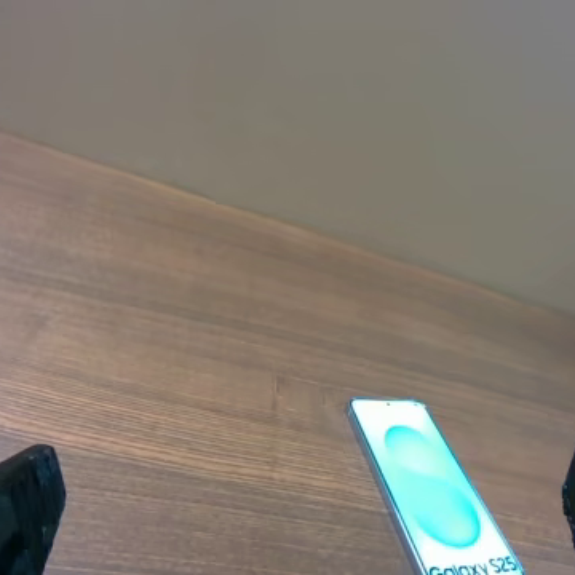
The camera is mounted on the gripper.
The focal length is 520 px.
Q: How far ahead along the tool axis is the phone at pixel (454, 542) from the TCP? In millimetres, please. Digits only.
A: 142
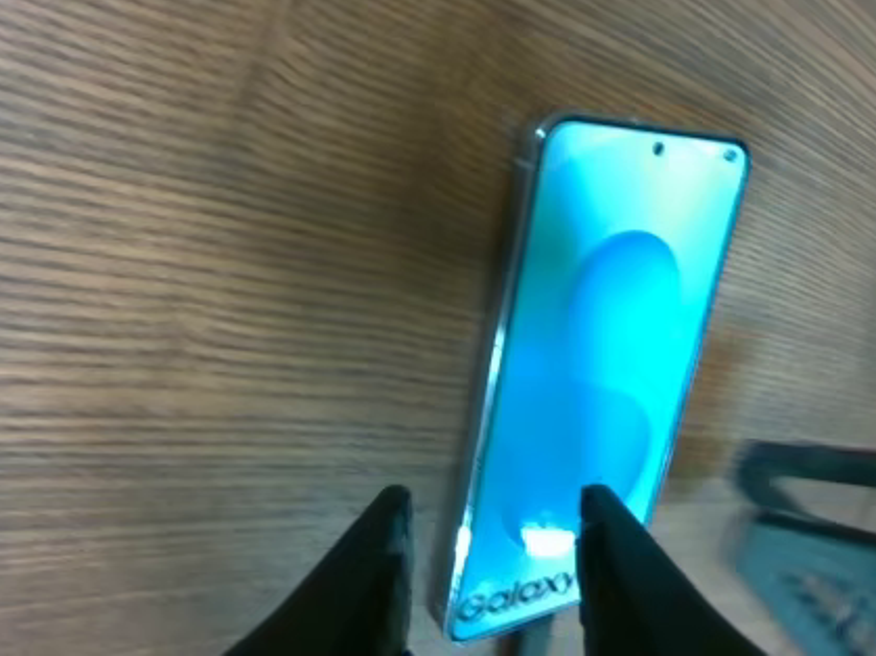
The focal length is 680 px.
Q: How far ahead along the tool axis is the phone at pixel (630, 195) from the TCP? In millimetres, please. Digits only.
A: 83
